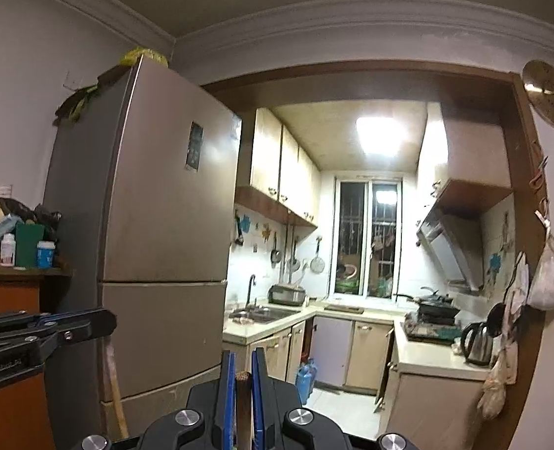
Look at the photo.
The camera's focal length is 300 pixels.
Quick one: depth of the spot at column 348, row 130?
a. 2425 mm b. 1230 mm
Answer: a
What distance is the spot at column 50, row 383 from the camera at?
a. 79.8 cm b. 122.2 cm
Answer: a
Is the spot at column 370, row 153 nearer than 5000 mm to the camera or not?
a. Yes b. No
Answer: a
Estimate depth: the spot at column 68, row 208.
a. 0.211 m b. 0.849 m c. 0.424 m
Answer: b
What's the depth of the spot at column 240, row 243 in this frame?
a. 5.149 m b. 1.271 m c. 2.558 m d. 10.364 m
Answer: c
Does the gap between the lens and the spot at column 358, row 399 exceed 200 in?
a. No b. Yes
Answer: a
